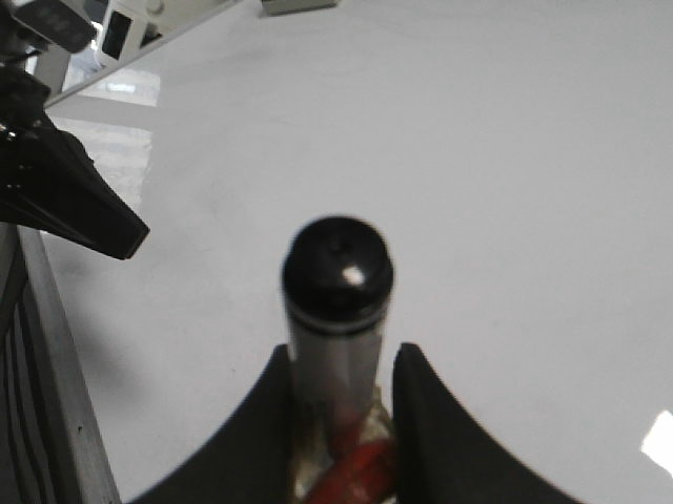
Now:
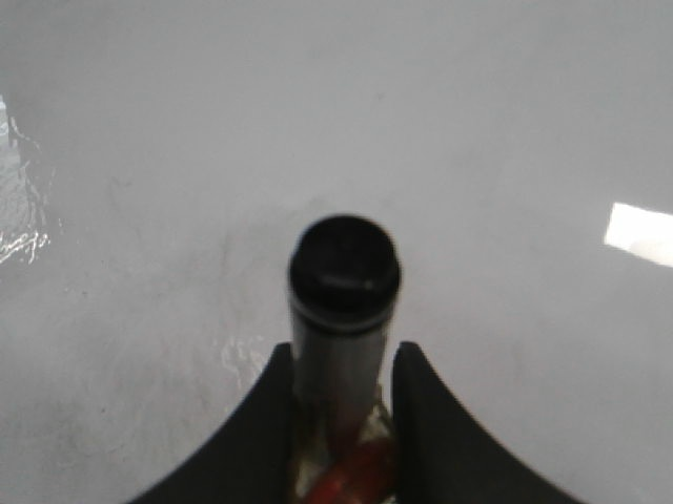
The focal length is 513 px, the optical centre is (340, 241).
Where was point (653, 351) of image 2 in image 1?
out of view
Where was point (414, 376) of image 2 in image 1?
on the gripper
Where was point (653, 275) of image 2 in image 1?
out of view
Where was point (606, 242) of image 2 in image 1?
out of view
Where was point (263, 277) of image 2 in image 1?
hidden
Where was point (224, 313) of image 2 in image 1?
hidden
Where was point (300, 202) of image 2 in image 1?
hidden
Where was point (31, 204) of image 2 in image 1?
[212, 284]
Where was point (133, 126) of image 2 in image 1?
hidden
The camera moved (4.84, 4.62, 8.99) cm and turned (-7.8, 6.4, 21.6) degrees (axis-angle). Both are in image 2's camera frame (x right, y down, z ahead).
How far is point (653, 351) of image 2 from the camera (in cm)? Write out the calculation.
Same point in image 1: out of view, so can't triangulate
Depth by eye ≈ 15.7 cm
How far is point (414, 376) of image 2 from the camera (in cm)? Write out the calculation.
Same point in image 1: it moves with the camera, so can't triangulate
Depth by eye ≈ 9.4 cm
